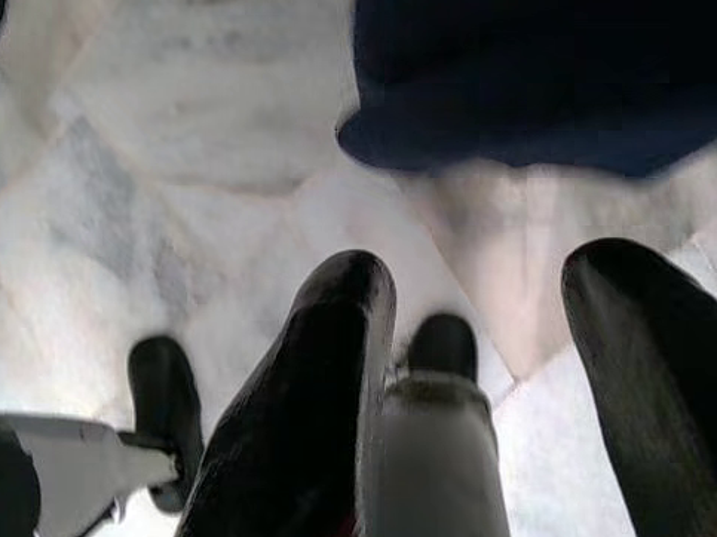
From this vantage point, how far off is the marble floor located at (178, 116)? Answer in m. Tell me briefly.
Approximately 0.668 m.
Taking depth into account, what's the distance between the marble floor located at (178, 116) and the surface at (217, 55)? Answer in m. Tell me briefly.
approx 0.080 m
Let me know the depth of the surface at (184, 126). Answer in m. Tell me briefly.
It's about 0.667 m away.
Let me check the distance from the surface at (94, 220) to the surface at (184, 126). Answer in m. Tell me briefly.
Around 0.151 m, point to point.
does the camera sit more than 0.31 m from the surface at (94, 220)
Yes
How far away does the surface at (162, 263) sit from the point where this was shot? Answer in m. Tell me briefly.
0.681 m from the camera.
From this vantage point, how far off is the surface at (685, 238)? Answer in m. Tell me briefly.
Around 0.594 m.
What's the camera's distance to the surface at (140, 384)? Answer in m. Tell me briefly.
Roughly 0.661 m from the viewpoint.
